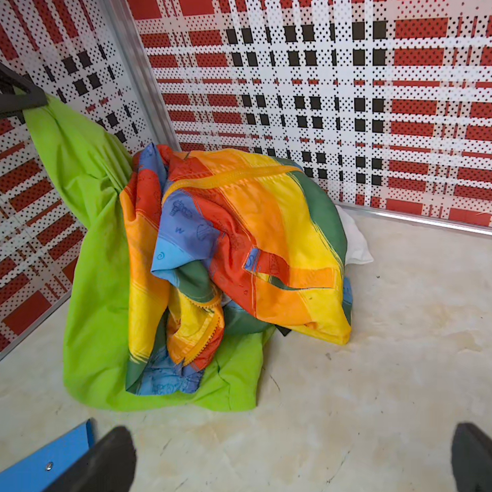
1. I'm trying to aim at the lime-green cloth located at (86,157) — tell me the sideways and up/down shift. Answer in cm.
20.9 cm left, then 1.3 cm up
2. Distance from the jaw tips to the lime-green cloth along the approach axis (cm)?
29.0 cm
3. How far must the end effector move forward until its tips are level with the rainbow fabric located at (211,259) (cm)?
25.9 cm
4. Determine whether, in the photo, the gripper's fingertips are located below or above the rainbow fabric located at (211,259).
below
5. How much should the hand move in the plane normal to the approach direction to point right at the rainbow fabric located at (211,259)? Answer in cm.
8.6 cm left, then 8.0 cm down
